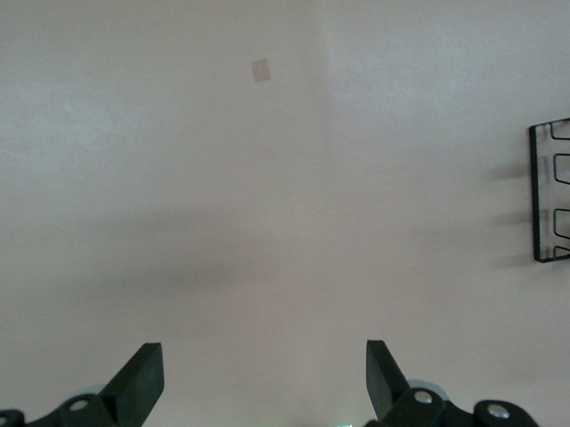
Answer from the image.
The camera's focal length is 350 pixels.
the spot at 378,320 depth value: 60 centimeters
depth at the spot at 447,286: 58 centimeters
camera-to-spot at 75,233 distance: 56 centimeters
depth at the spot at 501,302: 59 centimeters
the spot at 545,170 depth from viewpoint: 54 centimeters
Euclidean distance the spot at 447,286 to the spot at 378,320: 13 centimeters
